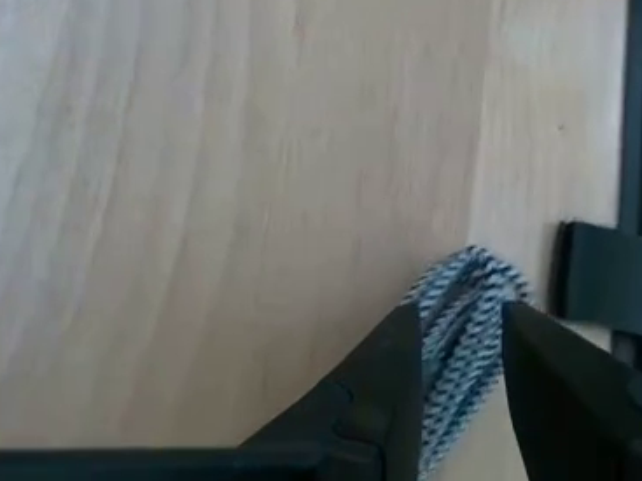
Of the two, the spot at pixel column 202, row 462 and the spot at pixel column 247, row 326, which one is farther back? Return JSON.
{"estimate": "spot at pixel column 247, row 326"}
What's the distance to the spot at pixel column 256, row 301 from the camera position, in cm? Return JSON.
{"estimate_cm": 12.3}
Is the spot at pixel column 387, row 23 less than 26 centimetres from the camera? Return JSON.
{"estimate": true}
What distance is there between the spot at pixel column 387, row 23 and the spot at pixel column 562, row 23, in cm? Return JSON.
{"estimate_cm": 5.3}
